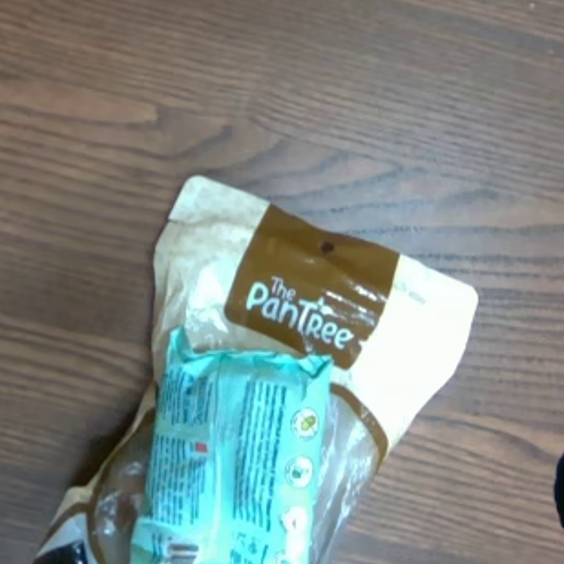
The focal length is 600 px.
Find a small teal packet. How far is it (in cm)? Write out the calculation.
Location: (227, 517)
Edge pixels: (151, 450), (318, 469)
Size in pixels = √((318 - 151)² + (469 - 450)²) = 168 px
Real size ≈ 7.0 cm
Distance = focal length · real size / size in pixels = 600 · 7.0 / 168 = 25.0 cm
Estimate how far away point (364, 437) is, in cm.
27.3
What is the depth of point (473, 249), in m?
0.316
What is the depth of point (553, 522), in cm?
30.9
